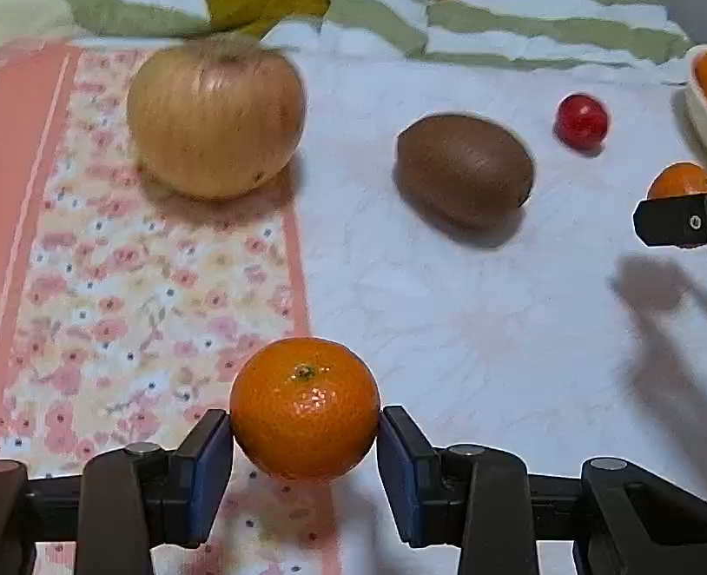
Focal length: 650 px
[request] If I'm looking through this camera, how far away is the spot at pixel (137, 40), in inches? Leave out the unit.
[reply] 25.6
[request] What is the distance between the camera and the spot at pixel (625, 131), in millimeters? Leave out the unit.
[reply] 368
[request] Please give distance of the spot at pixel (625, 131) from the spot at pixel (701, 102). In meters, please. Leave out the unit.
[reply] 0.055
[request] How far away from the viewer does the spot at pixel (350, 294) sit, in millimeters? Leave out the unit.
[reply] 252
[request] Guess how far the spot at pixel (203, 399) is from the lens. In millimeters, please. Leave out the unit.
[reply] 212
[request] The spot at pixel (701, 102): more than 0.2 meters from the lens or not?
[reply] yes
